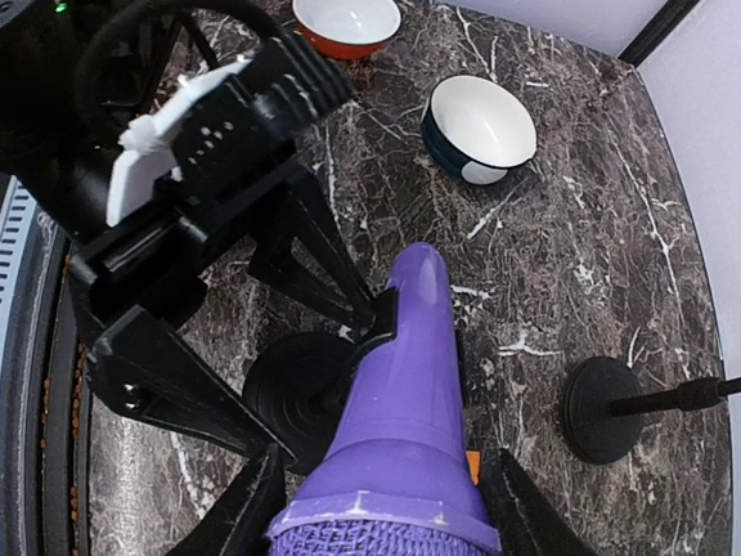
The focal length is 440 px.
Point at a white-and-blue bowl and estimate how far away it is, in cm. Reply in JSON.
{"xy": [477, 128], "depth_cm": 42.9}
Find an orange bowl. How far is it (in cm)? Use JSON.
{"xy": [349, 18], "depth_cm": 45.5}
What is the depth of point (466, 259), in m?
0.408
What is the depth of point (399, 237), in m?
0.398
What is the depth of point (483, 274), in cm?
40.6
